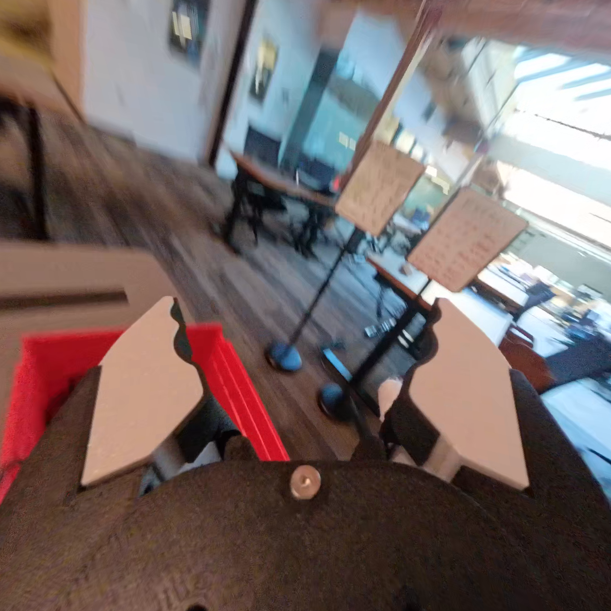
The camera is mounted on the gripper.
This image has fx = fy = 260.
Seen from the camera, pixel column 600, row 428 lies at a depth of 2.946 m.
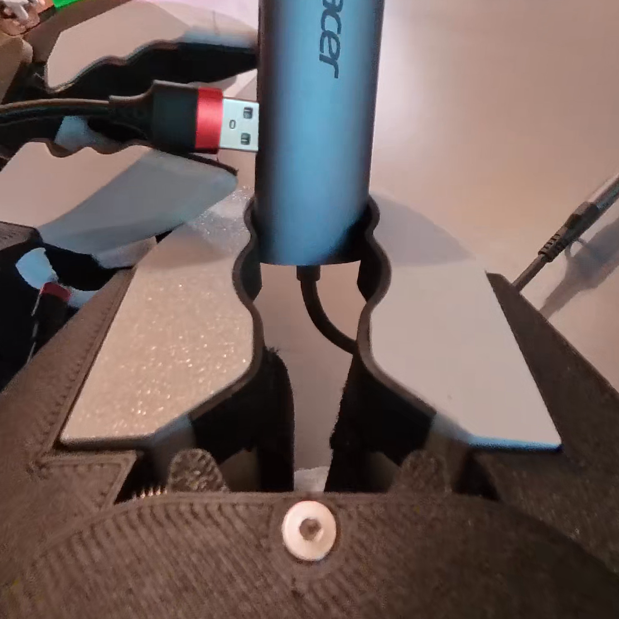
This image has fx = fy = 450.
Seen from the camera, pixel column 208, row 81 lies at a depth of 0.117 m.
